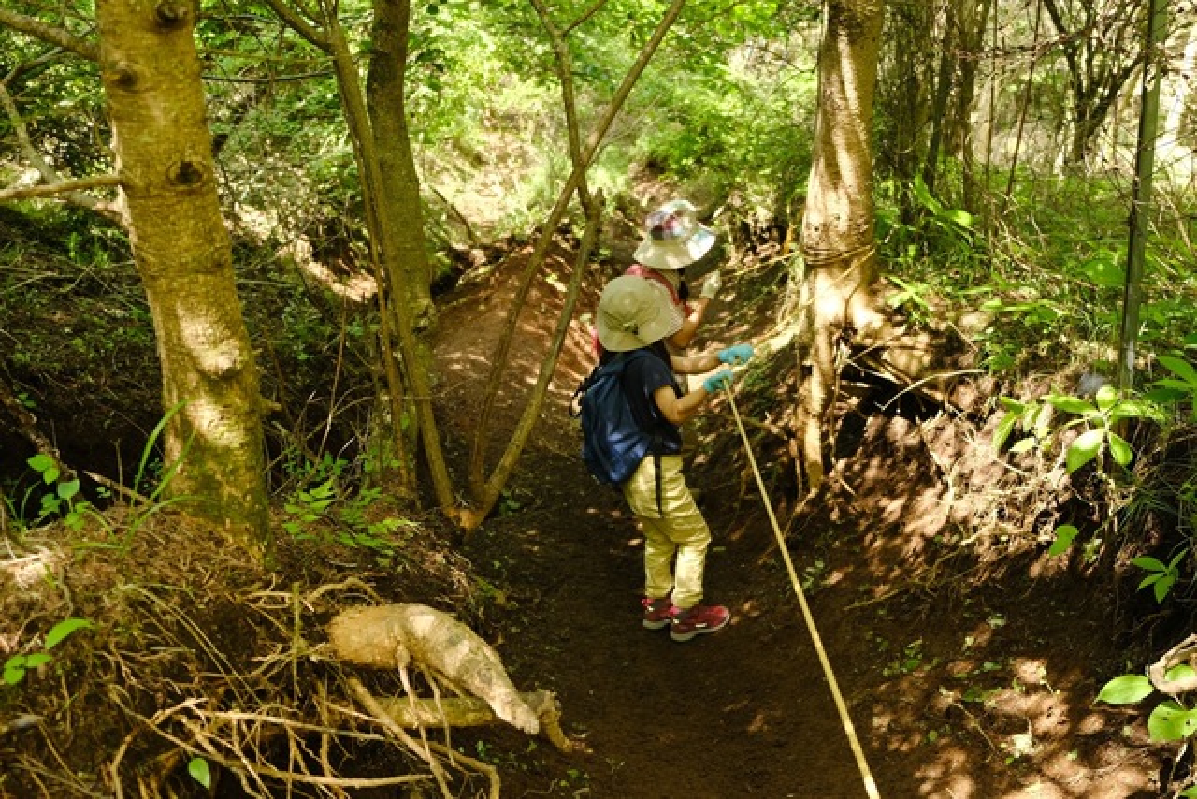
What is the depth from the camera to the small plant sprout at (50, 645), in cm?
253.5
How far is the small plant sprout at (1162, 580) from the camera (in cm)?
358.6
